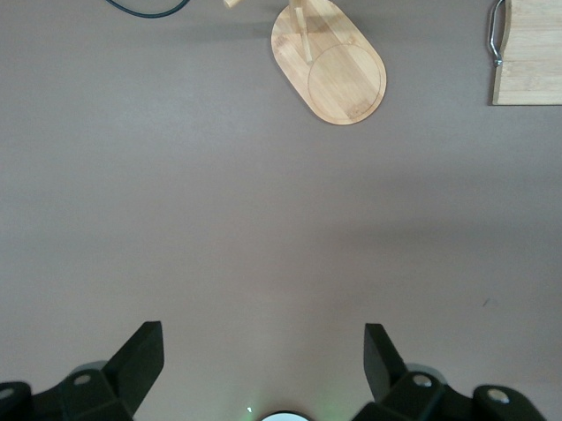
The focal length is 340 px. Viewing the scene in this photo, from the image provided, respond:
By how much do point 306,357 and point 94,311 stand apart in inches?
17.01

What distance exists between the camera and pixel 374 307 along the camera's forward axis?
650 mm

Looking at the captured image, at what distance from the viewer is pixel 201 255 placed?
64.8 centimetres

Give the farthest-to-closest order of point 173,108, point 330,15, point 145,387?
1. point 173,108
2. point 330,15
3. point 145,387

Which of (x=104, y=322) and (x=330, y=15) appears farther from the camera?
(x=104, y=322)

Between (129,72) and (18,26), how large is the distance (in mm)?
198

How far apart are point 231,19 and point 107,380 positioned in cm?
59.2

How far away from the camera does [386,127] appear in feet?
1.92

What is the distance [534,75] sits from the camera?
0.54m

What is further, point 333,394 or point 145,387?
point 333,394

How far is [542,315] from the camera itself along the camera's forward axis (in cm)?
63.6

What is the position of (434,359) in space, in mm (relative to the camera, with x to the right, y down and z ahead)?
(303, 295, 665)

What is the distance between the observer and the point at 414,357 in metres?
0.67

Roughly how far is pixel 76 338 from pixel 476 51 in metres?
0.92

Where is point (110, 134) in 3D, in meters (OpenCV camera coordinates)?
(-0.304, -0.136, 0.613)

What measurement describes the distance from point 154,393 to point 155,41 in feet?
2.25

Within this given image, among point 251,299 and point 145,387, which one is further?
point 251,299

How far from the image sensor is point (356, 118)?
0.58 metres

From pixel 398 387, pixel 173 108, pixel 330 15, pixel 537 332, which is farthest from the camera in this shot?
pixel 537 332

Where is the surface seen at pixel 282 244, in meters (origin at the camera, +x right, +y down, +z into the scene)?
(0.003, 0.062, 0.636)

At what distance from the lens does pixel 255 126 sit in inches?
23.55

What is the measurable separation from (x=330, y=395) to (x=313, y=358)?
0.09 meters

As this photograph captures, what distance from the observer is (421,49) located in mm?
560
